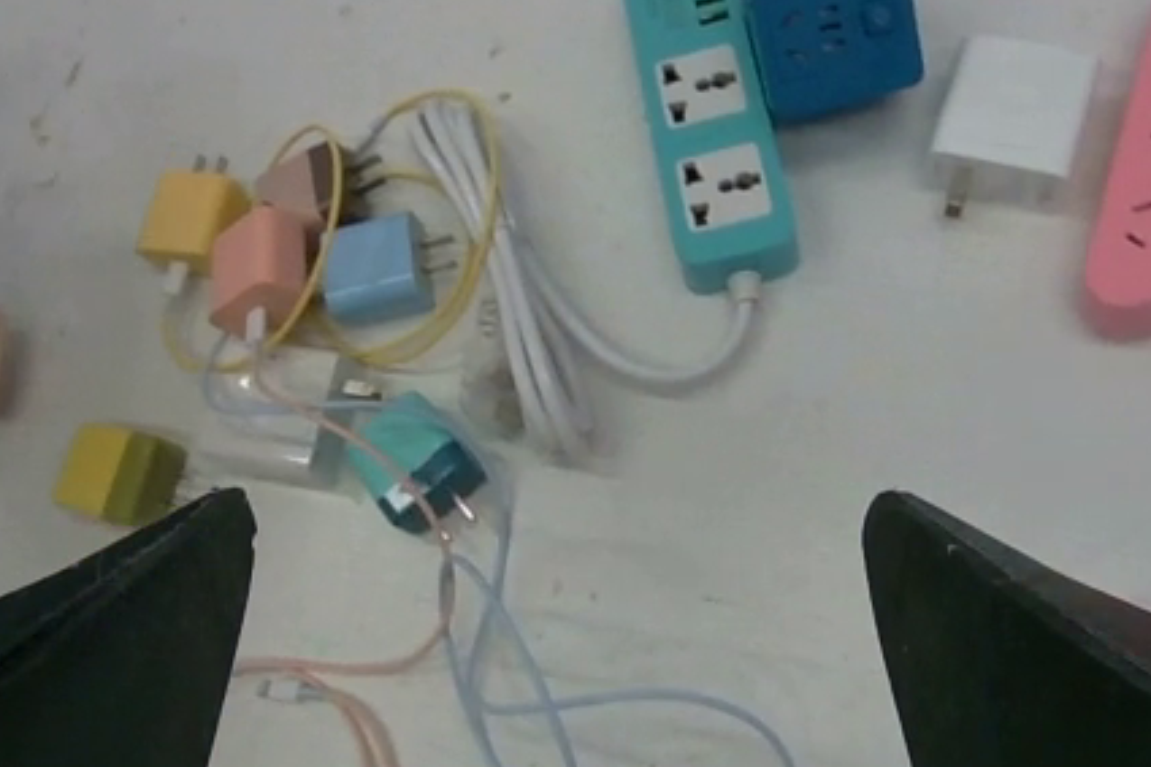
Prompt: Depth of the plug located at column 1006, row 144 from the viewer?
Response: Estimated at 403 millimetres.

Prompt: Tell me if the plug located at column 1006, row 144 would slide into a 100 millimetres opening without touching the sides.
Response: Yes.

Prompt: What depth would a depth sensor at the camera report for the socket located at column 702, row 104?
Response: Looks like 442 millimetres.

